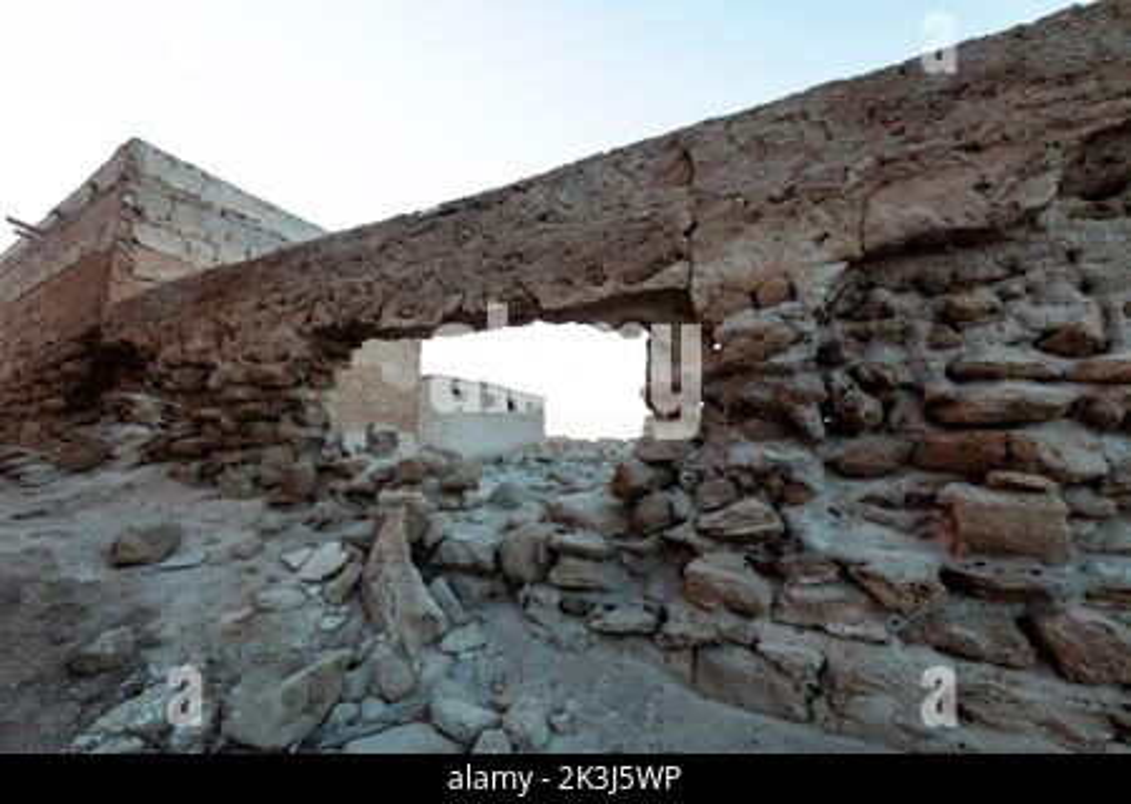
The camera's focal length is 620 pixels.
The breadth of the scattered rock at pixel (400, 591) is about 0.8 feet.
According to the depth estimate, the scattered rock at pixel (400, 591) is 8.0 feet from the camera.
